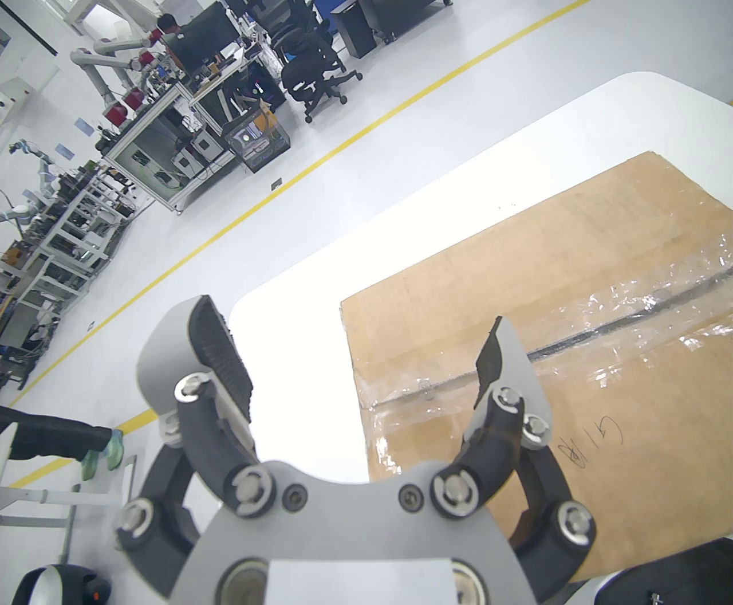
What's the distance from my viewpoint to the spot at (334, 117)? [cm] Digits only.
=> 238
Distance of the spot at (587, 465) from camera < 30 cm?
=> yes
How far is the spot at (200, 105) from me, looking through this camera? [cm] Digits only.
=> 240
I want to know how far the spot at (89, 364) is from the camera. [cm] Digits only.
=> 235
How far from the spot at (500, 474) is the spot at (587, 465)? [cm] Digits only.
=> 13
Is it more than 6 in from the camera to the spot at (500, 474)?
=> no
